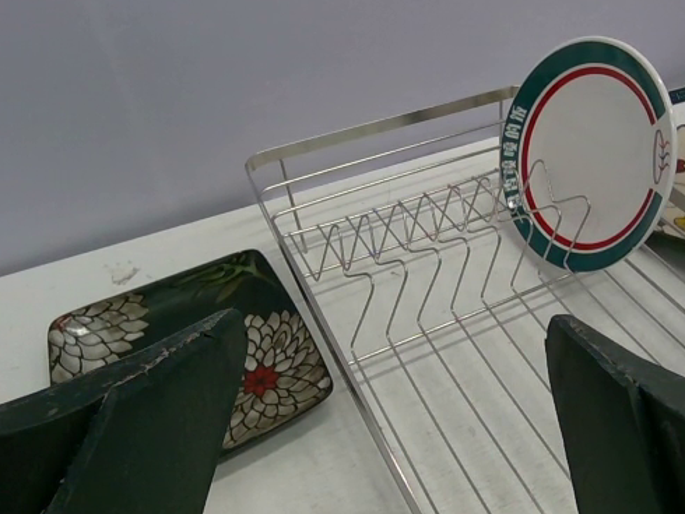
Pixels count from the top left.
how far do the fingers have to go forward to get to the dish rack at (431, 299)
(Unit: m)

I'd say 0.218 m.

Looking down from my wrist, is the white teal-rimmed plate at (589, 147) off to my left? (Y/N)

N.

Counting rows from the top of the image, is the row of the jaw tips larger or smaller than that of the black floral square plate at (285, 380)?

The row number is smaller for the jaw tips.

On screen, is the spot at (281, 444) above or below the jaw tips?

The spot at (281, 444) appears below the jaw tips in the picture.

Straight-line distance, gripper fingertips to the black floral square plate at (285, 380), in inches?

roughly 12.3 in

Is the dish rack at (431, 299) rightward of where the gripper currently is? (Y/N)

Y.

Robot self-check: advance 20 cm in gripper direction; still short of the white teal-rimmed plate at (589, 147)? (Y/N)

Y.

